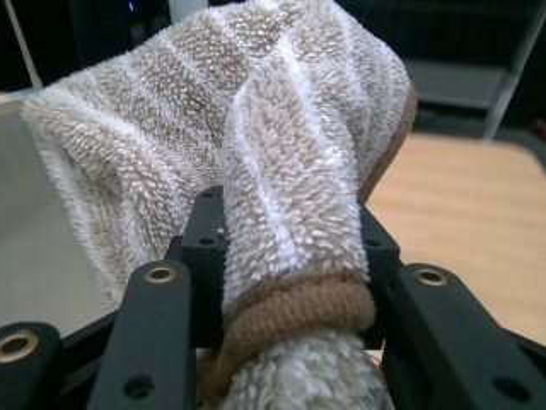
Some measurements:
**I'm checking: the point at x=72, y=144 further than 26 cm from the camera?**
no

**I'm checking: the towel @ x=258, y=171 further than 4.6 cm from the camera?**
yes

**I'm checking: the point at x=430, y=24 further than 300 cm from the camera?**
no

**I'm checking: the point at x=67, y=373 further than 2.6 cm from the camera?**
yes

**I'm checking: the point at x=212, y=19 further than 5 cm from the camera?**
yes

